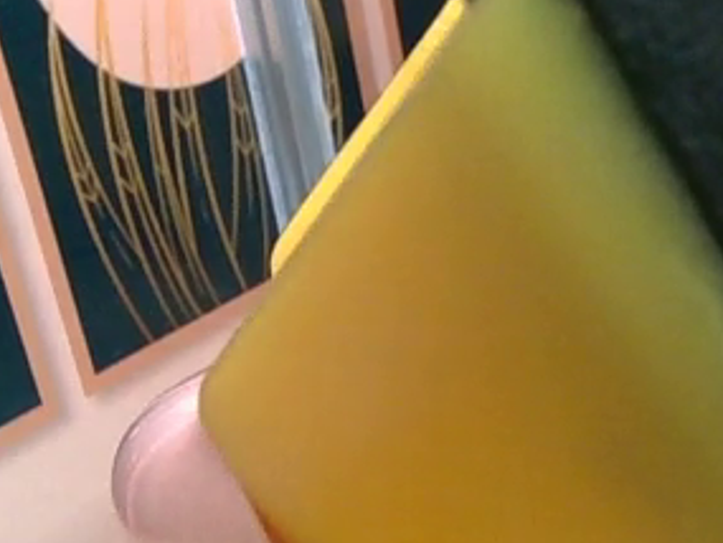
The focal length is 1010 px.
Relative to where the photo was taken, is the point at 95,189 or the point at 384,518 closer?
the point at 384,518

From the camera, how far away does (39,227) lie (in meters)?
0.649

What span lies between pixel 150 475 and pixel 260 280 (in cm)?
75.0

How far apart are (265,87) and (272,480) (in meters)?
0.768

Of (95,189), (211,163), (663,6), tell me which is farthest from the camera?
(211,163)

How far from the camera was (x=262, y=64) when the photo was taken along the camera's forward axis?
0.806 metres

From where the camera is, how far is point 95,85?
68.4 centimetres

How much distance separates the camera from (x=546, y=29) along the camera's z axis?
39mm

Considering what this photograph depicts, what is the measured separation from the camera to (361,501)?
5.7 cm

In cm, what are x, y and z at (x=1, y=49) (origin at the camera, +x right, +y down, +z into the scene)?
(-20.8, -13.0, 62.9)

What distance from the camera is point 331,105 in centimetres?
81.9

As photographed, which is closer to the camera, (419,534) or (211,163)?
(419,534)

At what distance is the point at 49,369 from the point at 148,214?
0.129 meters

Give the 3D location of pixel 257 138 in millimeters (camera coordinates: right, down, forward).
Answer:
(-79, -105, 815)

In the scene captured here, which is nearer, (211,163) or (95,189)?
(95,189)

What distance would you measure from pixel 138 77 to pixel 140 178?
0.069 m

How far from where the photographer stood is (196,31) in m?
0.760

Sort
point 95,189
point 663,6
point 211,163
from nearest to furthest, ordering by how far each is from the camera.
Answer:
point 663,6
point 95,189
point 211,163

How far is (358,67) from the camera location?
79.3 cm

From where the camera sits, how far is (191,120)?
2.485 feet

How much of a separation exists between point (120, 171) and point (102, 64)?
0.070 m

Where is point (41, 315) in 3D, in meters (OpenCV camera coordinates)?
(-0.192, 0.027, 0.650)

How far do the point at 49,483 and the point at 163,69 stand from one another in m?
0.289
